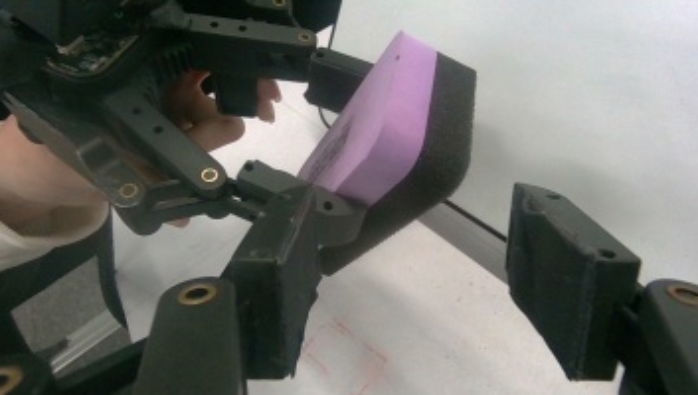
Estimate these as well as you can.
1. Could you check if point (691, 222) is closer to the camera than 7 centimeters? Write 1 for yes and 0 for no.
0
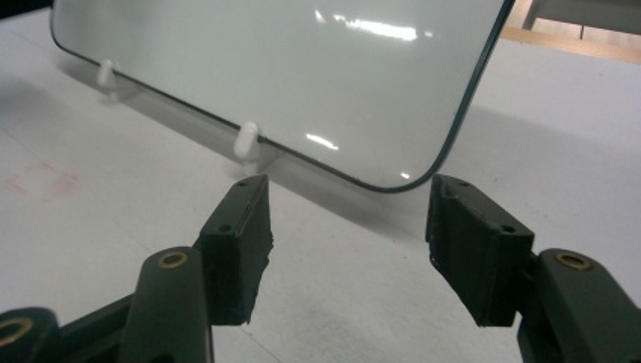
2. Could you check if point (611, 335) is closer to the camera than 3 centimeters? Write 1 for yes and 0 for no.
0
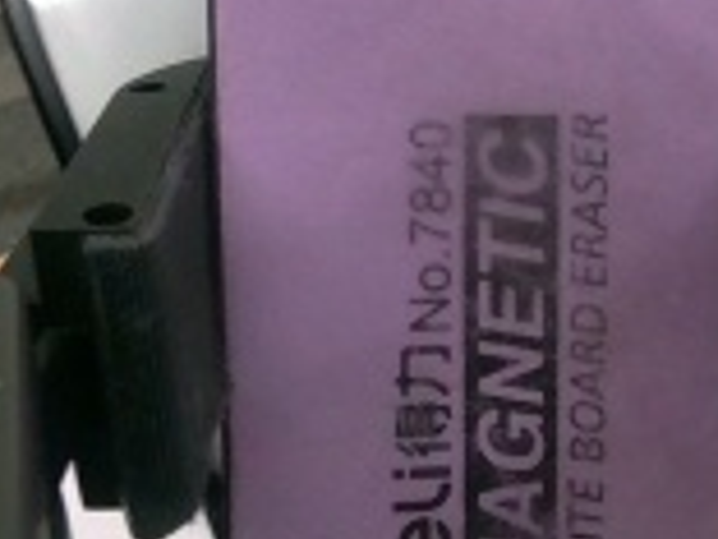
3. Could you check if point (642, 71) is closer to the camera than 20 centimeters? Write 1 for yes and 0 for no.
1
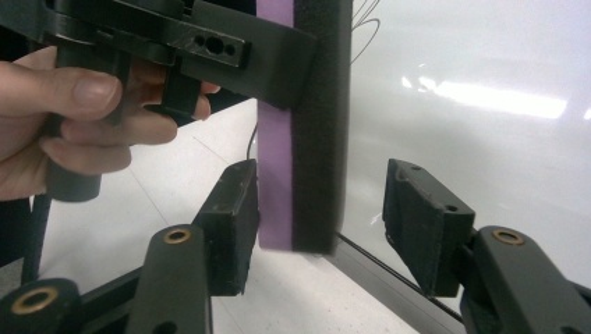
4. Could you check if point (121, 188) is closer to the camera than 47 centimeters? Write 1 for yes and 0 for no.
1
